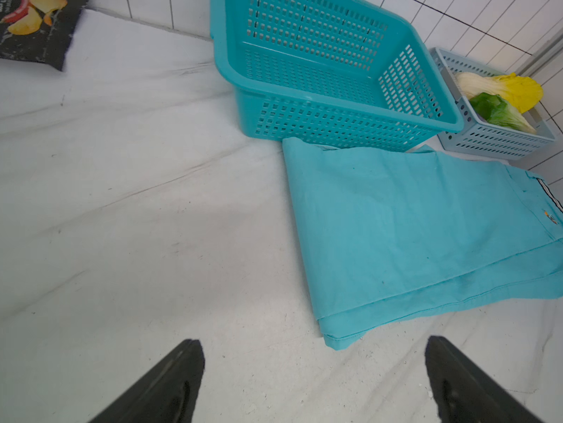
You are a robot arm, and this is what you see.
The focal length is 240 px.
1. Of pixel (404, 133) and pixel (498, 158), is the latter farther from the camera? True or false?
true
2. What's the distance to pixel (520, 103) from the camera position?
about 20 in
3. Range to pixel (255, 66)?
about 16 in
4. For this photo, is pixel (534, 21) or pixel (326, 134) closer to the camera?
pixel (326, 134)
